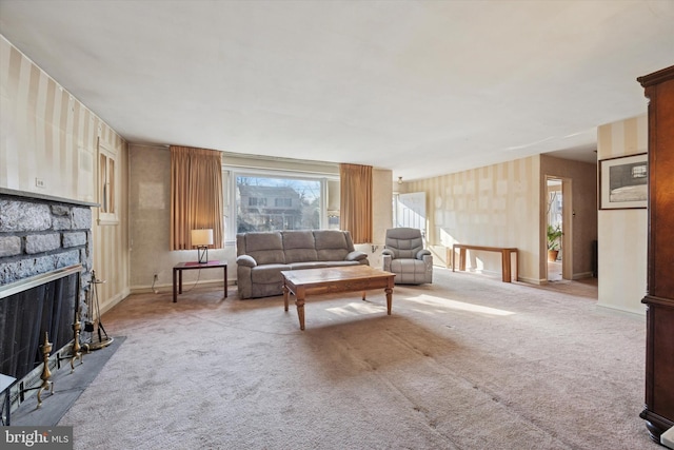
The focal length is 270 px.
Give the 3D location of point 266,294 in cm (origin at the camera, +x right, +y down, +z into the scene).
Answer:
(-103, 102, 404)

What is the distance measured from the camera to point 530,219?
16.3 feet

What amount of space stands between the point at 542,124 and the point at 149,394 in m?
4.72

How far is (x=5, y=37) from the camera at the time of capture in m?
1.80

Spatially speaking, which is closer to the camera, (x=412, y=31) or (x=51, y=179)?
(x=412, y=31)

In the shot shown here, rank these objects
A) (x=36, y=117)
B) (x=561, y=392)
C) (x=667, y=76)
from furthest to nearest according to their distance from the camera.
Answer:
(x=36, y=117) > (x=561, y=392) > (x=667, y=76)

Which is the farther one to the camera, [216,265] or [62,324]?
[216,265]

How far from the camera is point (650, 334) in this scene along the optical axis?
1.43 m

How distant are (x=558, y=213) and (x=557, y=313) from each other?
6.25 meters

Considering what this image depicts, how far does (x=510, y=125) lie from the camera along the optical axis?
3461 mm

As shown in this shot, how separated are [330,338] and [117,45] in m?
2.78

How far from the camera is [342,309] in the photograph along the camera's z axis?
3.43m

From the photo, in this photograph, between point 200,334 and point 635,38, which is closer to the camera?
point 635,38

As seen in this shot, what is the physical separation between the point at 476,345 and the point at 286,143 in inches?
142

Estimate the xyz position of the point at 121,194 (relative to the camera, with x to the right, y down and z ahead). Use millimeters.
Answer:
(-3144, -446, 3996)

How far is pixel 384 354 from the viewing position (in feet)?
7.26

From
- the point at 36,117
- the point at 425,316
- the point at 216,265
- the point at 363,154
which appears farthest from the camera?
the point at 363,154

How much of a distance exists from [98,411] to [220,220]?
3.39 m

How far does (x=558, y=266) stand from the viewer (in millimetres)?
6836

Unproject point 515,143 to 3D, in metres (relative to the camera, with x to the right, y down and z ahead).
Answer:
(2.77, -1.26, 4.25)

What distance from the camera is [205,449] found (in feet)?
4.22

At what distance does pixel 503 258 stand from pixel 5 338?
6.05 meters

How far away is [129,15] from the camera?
160cm
